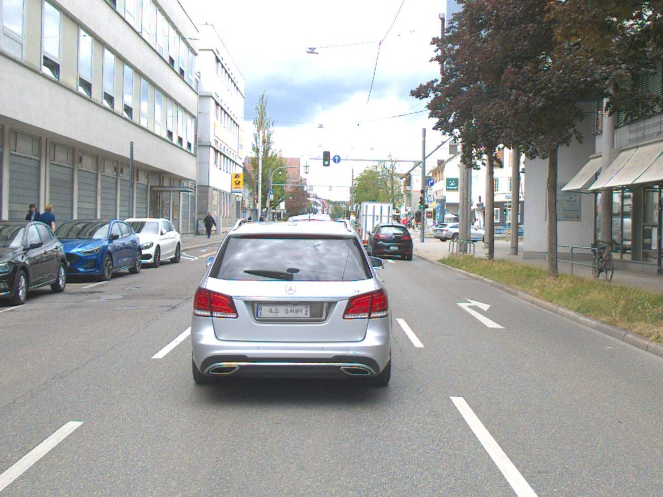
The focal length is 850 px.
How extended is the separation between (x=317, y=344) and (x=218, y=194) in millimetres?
62408

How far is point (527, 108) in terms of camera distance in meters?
21.8

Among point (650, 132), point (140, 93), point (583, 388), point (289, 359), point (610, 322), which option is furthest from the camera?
point (140, 93)

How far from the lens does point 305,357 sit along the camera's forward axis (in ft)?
22.3

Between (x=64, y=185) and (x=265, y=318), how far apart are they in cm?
2646

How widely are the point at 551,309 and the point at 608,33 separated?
5.41 m

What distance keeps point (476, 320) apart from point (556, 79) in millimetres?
7674

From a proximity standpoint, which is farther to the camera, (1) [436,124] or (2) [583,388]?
(1) [436,124]

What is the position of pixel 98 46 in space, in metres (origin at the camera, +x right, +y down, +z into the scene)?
(-8.99, -7.41, 32.58)

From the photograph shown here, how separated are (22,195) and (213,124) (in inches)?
1513

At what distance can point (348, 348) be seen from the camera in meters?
6.89

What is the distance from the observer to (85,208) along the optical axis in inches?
1351

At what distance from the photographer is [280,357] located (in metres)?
6.81

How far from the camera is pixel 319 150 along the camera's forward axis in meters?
60.4

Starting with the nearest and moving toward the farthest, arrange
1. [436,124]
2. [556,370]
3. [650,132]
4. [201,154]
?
[556,370]
[650,132]
[436,124]
[201,154]

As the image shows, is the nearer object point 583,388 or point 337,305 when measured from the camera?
point 337,305

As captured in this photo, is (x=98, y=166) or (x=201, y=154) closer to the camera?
(x=98, y=166)

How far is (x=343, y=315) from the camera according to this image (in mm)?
6976

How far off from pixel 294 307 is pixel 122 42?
30991 mm

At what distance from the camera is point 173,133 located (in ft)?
160

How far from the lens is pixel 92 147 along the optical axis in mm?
31818

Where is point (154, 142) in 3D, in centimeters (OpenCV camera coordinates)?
(-888, -508, 4253)

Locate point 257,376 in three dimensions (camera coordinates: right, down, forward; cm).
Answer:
(-60, 99, 698)
